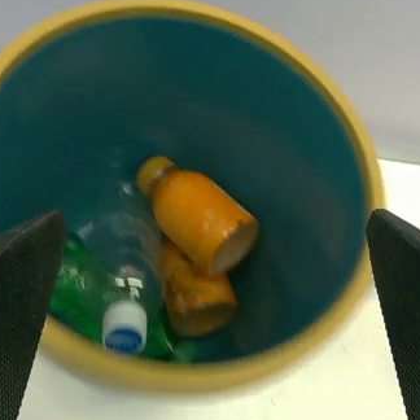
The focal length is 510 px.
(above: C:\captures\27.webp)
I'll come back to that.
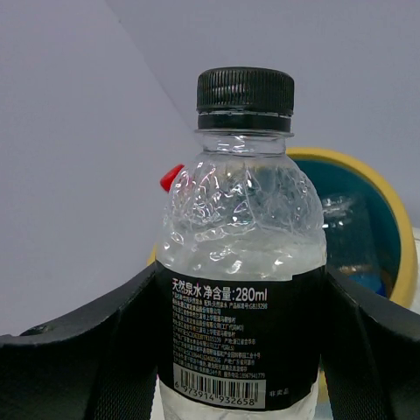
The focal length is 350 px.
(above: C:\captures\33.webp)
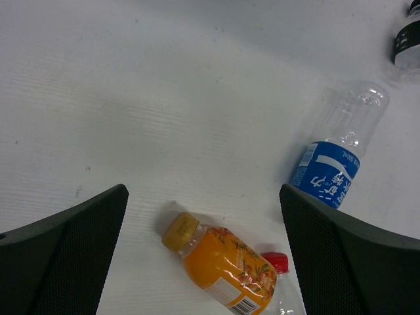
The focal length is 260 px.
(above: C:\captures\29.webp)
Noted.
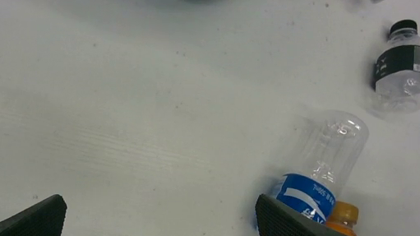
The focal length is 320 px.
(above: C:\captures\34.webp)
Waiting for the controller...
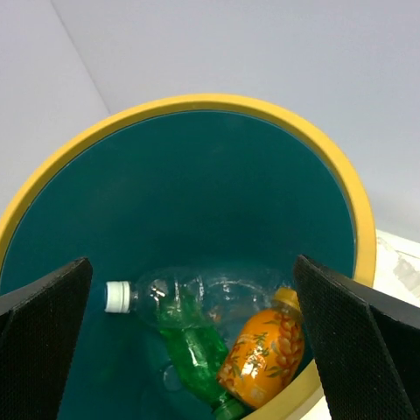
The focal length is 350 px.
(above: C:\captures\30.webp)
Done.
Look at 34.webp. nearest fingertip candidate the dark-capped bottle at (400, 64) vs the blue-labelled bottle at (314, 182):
blue-labelled bottle
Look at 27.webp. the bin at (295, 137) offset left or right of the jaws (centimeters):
5.1 to the right
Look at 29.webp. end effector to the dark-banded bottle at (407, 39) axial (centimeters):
30.0
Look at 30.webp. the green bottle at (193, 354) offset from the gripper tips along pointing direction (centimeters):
3.5
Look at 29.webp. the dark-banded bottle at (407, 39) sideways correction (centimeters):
29.6 to the right
